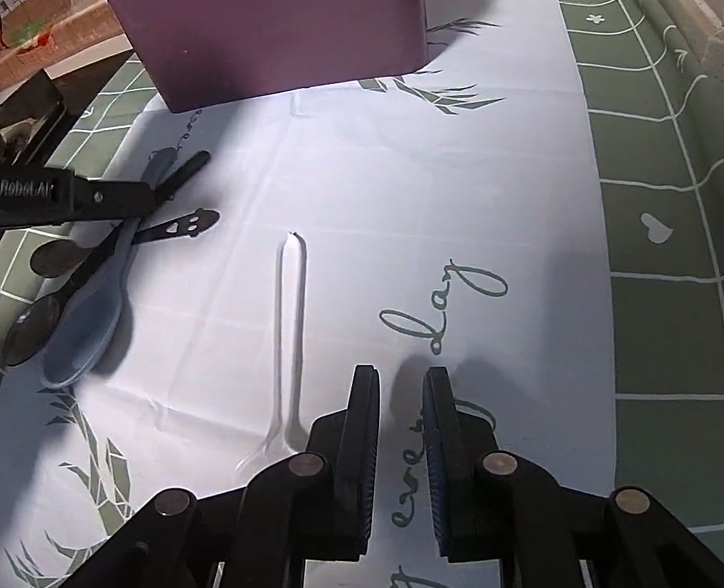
Compute the depth of point (227,427) in camera coordinates.
A: 23.2 cm B: 15.1 cm C: 9.9 cm
-> B
Judge whether point (333,493) lies more than 4 cm away from the camera.
A: No B: Yes
-> B
For this photo, is point (560,296) or point (408,57) closer to the camera?
A: point (560,296) B: point (408,57)
-> A
What's the camera depth reading for point (178,373)?
A: 5.7 cm B: 9.8 cm C: 16.7 cm
-> C
What distance separates point (111,426) from the camera?
A: 16.2 cm B: 31.9 cm C: 63.0 cm
-> A
Between point (333,493) and point (111,426), how far is it?
A: 8.5 cm B: 21.6 cm C: 13.6 cm D: 34.4 cm
-> C
Please estimate how far point (560,296) lies from point (408,57).
A: 56.5 cm B: 16.0 cm C: 30.0 cm
-> B
What's the z-distance of point (304,362) from the camera?
A: 8.8 cm B: 15.8 cm C: 28.3 cm D: 4.9 cm
-> B
